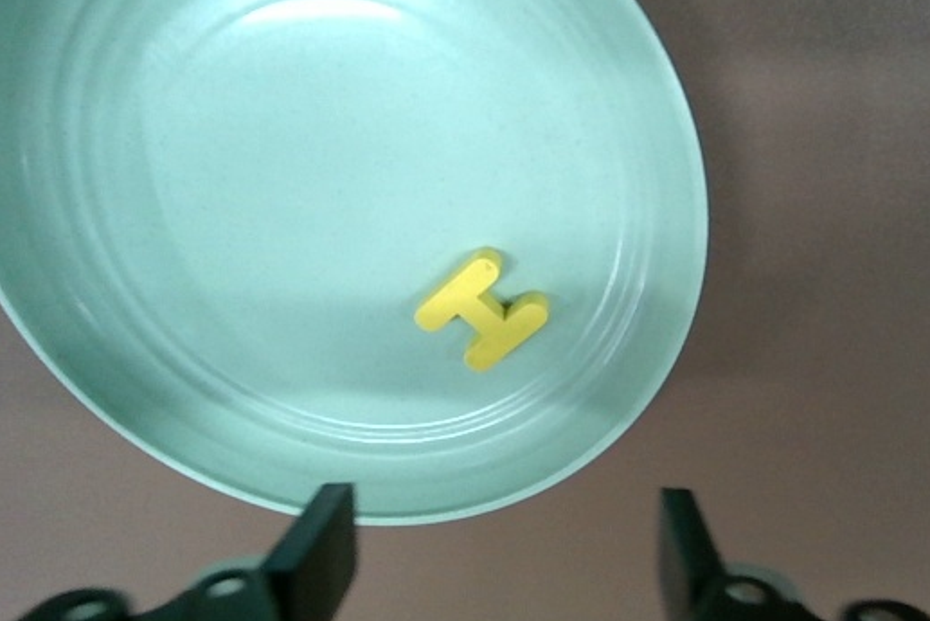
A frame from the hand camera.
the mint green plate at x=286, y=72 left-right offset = Left by 2.4 in
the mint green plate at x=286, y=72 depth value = 7.4 in
